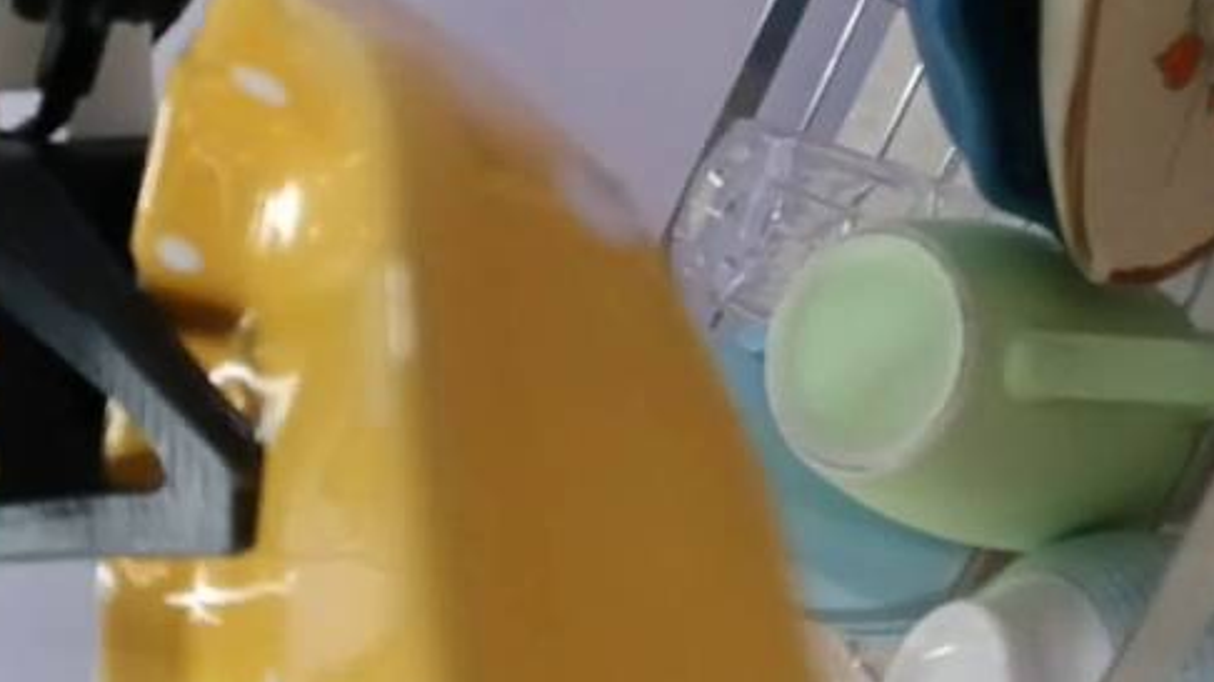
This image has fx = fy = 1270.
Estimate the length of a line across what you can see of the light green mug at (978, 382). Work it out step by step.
Physical span ~ 10.5 cm
Edges: (785, 290), (1174, 477)
Span in pixels = sqrt((1174 - 785)**2 + (477 - 290)**2) = 432 px
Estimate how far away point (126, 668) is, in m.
0.192
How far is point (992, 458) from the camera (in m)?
0.265
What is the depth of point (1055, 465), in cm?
27.2
